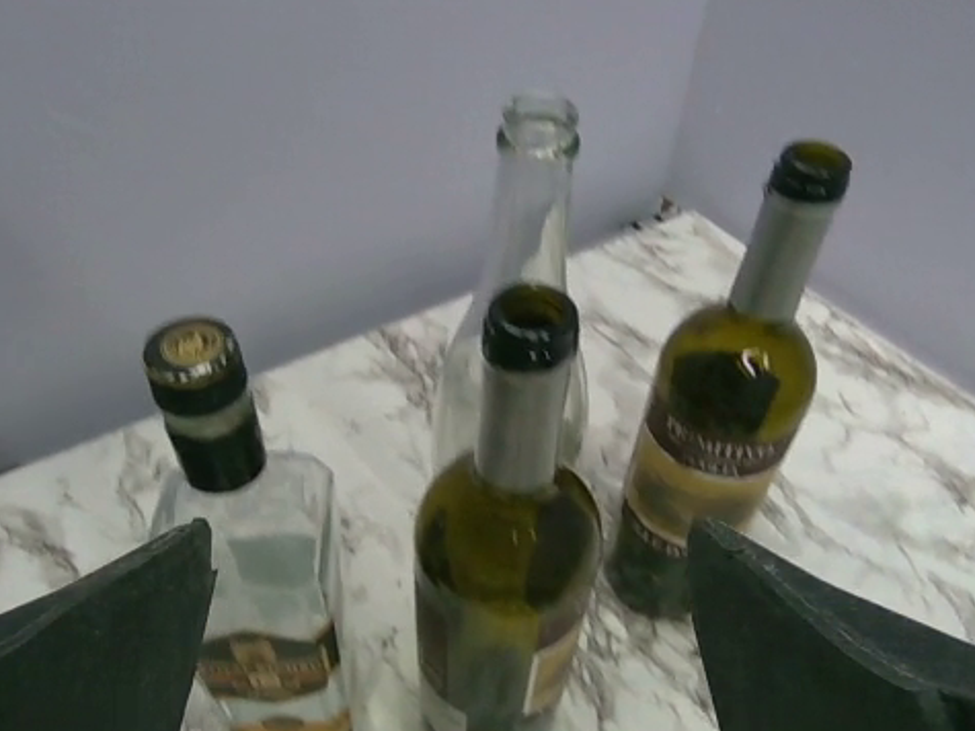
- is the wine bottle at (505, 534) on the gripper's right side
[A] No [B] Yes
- B
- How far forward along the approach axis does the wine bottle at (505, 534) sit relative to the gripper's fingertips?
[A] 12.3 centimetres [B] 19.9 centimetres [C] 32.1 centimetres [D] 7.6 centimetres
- D
